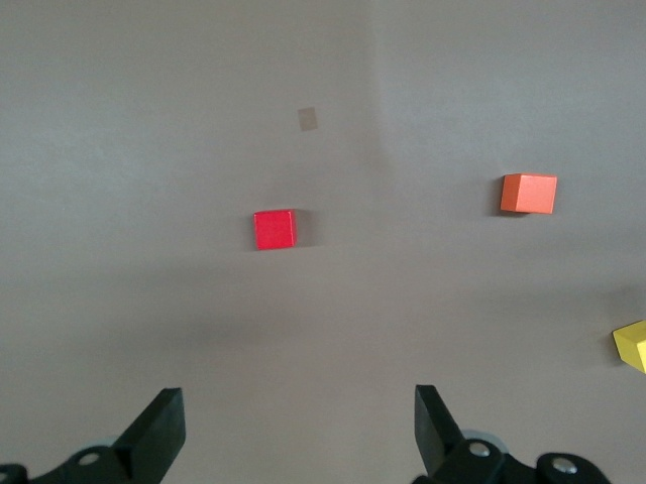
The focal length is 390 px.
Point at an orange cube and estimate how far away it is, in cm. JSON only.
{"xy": [528, 192], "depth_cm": 50.0}
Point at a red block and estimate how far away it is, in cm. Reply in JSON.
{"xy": [275, 224], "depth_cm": 50.9}
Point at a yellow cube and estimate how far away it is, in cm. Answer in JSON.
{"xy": [629, 337], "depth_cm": 55.3}
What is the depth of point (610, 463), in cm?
60.6
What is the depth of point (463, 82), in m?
0.53
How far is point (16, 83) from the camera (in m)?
0.53
